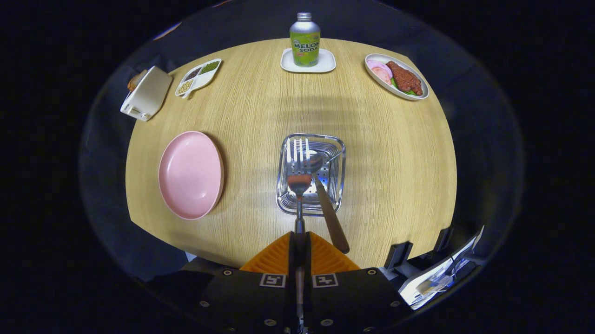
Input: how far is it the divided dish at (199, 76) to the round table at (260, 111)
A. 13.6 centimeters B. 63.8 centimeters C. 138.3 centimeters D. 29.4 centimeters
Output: D
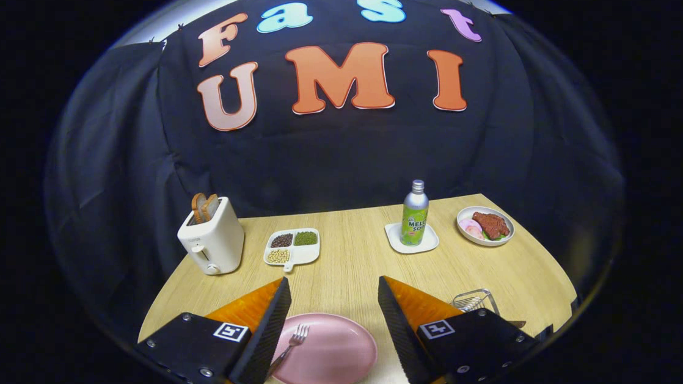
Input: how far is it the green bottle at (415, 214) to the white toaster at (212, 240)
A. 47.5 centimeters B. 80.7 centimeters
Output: A
